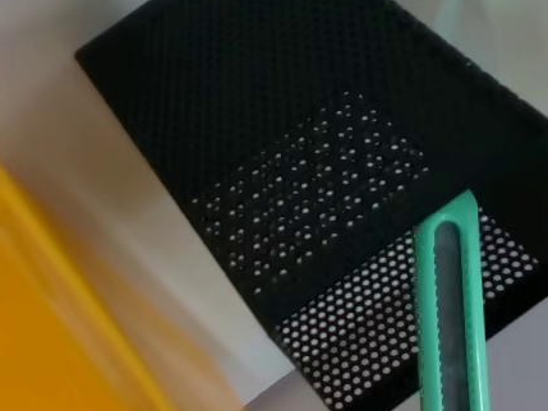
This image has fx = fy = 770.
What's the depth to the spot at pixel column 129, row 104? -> 19.9 cm
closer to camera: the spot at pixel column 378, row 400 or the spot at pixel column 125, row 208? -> the spot at pixel column 378, row 400
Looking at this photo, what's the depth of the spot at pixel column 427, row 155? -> 15.8 cm
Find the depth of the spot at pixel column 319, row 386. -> 21.2 cm
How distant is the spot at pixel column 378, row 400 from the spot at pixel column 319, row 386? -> 1.6 cm
